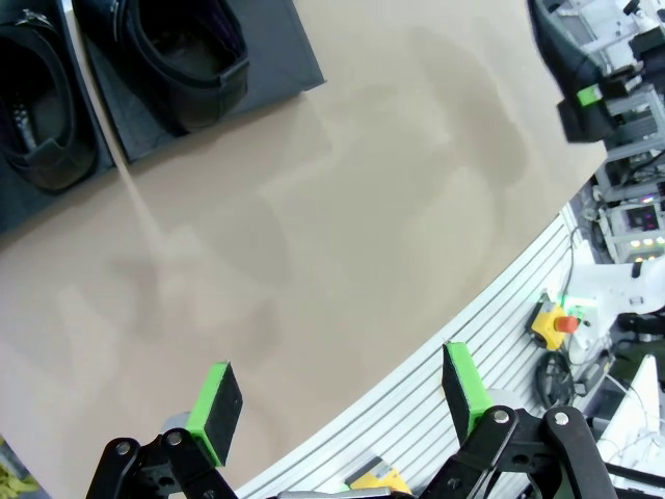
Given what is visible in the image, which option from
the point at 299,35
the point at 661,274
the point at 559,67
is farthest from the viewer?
the point at 661,274

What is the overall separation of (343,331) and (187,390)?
18.5 centimetres

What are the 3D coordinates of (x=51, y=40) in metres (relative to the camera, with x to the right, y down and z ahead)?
(-0.218, -0.166, 0.194)

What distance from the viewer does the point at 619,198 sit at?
1.993 meters

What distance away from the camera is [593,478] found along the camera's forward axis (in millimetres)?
64

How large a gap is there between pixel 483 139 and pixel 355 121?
0.738 feet

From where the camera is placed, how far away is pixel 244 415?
0.371m

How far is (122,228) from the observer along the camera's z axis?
337mm

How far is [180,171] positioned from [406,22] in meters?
0.411

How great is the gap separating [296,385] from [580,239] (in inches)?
32.62

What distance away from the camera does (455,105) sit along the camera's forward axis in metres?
0.522

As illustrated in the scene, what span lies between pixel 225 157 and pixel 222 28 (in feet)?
0.535

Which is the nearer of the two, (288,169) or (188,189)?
(188,189)

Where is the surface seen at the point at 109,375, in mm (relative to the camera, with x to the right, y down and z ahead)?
(-227, 120, 320)

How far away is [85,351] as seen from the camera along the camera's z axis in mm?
312

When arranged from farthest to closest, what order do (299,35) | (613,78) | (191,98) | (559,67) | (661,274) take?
(661,274), (559,67), (613,78), (299,35), (191,98)

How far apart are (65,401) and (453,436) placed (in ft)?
2.110

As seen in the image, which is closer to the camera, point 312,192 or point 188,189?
point 188,189

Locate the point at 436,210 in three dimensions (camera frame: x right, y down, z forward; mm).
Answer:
(136, -61, 490)

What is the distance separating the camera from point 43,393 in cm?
28.6

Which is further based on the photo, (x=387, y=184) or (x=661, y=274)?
(x=661, y=274)

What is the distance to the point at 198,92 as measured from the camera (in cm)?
23.5

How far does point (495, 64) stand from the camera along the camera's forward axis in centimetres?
57.5
